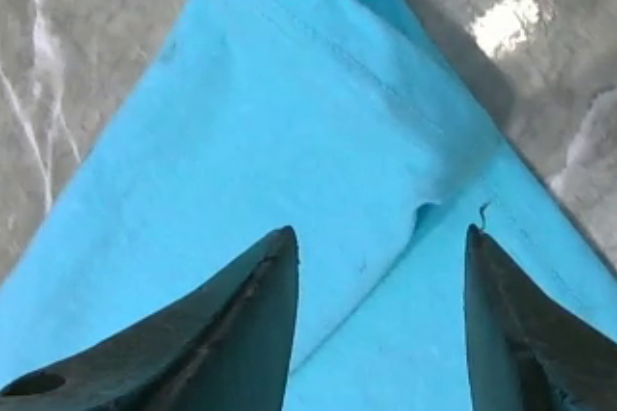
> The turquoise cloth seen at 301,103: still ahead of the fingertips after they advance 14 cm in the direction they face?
no
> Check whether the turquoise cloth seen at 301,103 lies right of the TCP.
no
